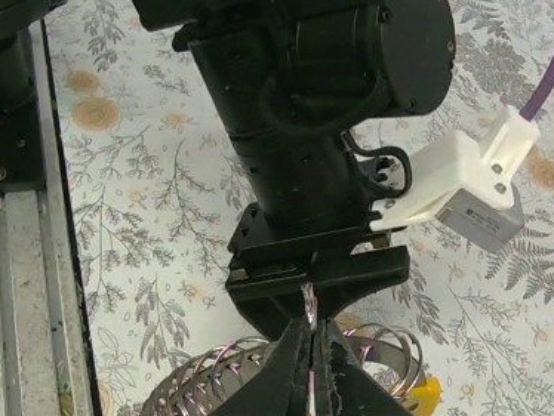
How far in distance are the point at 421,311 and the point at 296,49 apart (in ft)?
0.939

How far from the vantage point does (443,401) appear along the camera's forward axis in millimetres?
416

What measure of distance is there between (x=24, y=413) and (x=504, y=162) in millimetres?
320

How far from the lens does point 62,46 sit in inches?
22.18

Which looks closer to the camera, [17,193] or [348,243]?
[348,243]

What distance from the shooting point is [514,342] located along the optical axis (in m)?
0.460

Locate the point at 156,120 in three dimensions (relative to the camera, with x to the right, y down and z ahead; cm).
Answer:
(-10.6, -7.6, 53.0)

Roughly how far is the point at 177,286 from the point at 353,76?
254 mm

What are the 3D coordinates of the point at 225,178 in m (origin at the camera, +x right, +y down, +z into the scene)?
(-0.043, -0.025, 0.506)

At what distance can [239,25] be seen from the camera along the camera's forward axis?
0.255 metres

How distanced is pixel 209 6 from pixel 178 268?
0.240 metres

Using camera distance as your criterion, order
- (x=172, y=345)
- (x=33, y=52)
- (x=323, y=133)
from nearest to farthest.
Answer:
(x=323, y=133)
(x=172, y=345)
(x=33, y=52)

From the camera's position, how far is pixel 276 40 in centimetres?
25.2

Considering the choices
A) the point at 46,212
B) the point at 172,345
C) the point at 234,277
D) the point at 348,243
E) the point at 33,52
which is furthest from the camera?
the point at 33,52

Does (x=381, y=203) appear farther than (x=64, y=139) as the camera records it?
No

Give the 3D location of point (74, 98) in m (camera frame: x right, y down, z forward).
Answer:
(-0.176, -0.095, 0.528)

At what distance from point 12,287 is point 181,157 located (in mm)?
174

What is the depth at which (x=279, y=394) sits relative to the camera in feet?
0.298

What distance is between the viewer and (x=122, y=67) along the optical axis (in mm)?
563

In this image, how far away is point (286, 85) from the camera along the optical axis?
257mm

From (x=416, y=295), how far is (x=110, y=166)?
274 millimetres

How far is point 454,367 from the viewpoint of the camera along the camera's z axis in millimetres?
435
